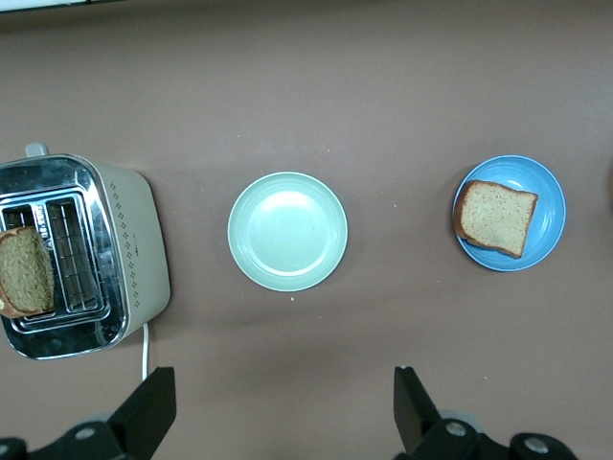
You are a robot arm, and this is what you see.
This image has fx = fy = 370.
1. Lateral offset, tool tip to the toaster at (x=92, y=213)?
254 millimeters left
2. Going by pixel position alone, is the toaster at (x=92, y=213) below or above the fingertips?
Above
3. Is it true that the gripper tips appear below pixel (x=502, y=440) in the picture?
No
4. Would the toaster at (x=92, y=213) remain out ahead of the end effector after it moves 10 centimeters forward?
Yes
